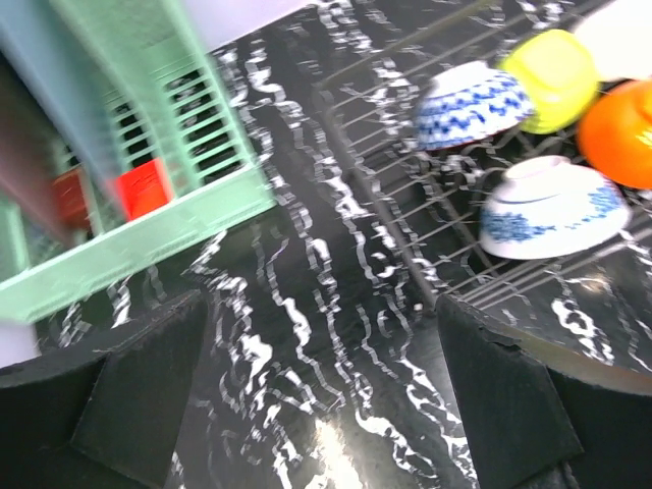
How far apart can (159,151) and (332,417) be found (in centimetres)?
31.9

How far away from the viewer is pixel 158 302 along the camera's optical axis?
17.64 inches

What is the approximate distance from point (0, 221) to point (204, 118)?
274 mm

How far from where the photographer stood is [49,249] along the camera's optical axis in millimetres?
480

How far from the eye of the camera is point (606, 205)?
303mm

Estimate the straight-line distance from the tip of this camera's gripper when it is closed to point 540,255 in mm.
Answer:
238

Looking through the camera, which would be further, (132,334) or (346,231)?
(346,231)

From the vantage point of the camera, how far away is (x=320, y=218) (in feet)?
1.485

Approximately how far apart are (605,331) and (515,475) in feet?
1.195

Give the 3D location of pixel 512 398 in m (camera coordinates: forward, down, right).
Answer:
(0.090, 0.034, 0.042)

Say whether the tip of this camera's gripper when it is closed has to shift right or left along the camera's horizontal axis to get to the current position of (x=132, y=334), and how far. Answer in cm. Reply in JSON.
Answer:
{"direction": "left", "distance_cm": 4.5}

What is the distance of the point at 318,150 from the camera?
481 millimetres

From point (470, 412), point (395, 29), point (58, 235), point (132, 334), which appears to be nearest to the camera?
point (132, 334)

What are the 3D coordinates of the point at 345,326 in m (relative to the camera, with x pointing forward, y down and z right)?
(0.411, 0.081, 0.019)

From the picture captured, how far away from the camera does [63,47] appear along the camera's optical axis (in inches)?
14.67

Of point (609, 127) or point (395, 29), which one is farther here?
point (395, 29)

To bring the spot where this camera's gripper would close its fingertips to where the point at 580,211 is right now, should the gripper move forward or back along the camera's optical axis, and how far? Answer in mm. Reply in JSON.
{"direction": "forward", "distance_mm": 153}

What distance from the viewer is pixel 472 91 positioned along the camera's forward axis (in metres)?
0.356

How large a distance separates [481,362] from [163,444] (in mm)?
91

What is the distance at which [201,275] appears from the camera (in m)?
0.451

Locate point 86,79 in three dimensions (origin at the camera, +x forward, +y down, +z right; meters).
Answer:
(0.426, -0.183, -0.262)

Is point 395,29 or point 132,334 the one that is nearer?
point 132,334

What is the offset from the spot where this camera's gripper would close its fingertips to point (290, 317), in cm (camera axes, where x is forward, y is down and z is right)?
(27.3, 5.4, -3.7)

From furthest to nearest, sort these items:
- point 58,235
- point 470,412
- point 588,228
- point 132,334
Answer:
point 58,235 > point 588,228 > point 470,412 > point 132,334

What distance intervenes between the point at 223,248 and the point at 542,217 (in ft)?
1.067

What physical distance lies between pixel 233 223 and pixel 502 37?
16.06 inches

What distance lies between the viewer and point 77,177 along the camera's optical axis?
450 millimetres
